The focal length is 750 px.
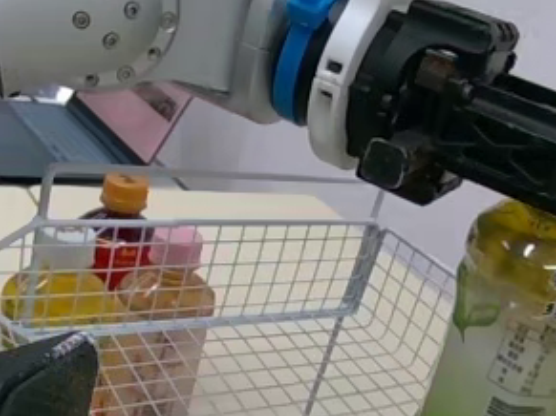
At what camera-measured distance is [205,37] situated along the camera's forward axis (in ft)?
0.892

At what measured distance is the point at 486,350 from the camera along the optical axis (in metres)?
0.217

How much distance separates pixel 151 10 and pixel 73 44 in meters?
0.028

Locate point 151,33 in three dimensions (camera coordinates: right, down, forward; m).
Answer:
(-0.043, -0.059, 0.261)

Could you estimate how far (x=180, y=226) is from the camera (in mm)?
394

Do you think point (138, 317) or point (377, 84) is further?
point (138, 317)

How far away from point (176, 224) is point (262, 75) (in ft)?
0.448

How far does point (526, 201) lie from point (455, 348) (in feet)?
0.163

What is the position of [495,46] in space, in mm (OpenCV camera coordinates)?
(66, -48, 230)

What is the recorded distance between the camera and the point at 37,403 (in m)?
0.077

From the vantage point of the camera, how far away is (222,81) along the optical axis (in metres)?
0.281

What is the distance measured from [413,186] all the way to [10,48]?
0.136 m

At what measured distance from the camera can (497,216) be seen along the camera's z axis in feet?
0.720

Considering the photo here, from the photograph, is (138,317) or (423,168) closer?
(423,168)

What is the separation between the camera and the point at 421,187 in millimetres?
243

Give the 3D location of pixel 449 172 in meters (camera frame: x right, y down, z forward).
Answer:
(0.054, -0.011, 0.237)

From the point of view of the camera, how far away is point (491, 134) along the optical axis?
21.7 centimetres

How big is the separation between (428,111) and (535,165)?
38 millimetres

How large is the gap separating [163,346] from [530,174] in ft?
0.801

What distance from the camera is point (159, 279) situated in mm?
398
